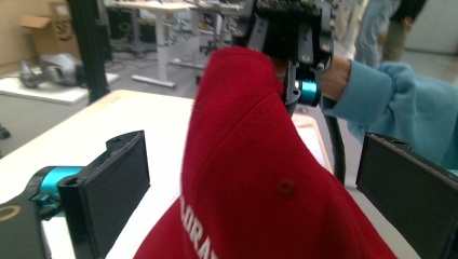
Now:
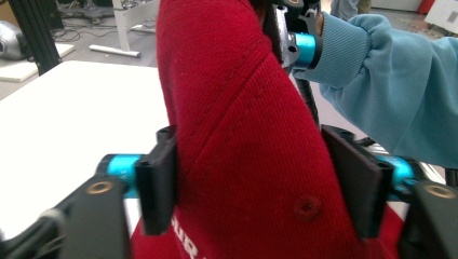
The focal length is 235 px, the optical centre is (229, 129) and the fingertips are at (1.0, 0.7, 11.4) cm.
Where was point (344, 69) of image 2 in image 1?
[370, 109]
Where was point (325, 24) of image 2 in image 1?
[352, 70]
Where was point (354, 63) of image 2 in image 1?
[380, 104]
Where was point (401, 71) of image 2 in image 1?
[426, 114]
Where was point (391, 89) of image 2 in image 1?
[416, 130]
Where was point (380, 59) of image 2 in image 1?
[404, 102]
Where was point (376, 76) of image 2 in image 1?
[400, 117]
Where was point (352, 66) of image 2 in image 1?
[378, 107]
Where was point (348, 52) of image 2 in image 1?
[374, 95]
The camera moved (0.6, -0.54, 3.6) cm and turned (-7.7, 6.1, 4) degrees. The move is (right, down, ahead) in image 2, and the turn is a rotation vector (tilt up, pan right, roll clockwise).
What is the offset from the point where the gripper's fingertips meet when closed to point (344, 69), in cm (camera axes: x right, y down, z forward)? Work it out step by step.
In image 1: (370, 109)
Lens distortion: small, but there's too little parallax to triangulate reliably
Estimated depth ≈ 23.1 cm
Right of the camera = (x - centre x) * depth / focal length = (344 - 229) * 23.1 / 235 = 11.3 cm
Down from the camera = (y - centre y) * depth / focal length = (69 - 129) * 23.1 / 235 = -5.9 cm
Offset = (right, down, depth) - fingertips = (11.3, -5.9, 23.1) - (1.0, 0.7, 11.4) = (10.3, -6.6, 11.7) cm
Between the fingers? no
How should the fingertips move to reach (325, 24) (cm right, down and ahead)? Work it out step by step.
In image 1: (352, 70)
Lens distortion: small
Corrected for the turn = (352, 70) rotated by (7.7, -6.1, -4) degrees = (321, 31)
Parallax in y = 31 - 24 = 7 px, too small to triangulate
Estimated depth ≈ 21.5 cm
Right of the camera = (x - centre x) * depth / focal length = (325 - 229) * 21.5 / 235 = 8.8 cm
Down from the camera = (y - centre y) * depth / focal length = (24 - 129) * 21.5 / 235 = -9.6 cm
Offset = (right, down, depth) - fingertips = (8.8, -9.6, 21.5) - (1.0, 0.7, 11.4) = (7.8, -10.3, 10.1) cm
Between the fingers? no
